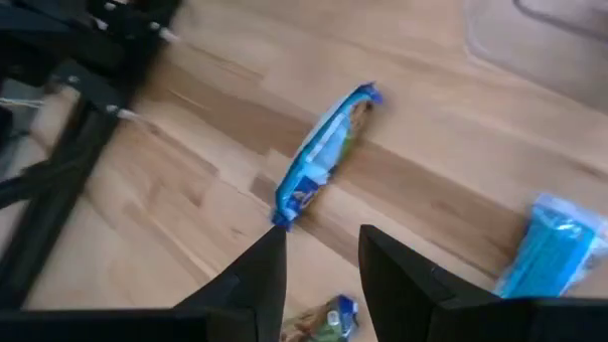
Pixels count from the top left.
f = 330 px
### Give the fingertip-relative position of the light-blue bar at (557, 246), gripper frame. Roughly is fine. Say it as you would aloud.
Right one hundred thirty-eight millimetres, then down forty-two millimetres, then forward sixty-one millimetres

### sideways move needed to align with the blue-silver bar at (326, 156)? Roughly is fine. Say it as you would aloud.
Right seventeen millimetres

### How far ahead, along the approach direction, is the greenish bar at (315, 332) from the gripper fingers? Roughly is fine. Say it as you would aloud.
Eighty-seven millimetres

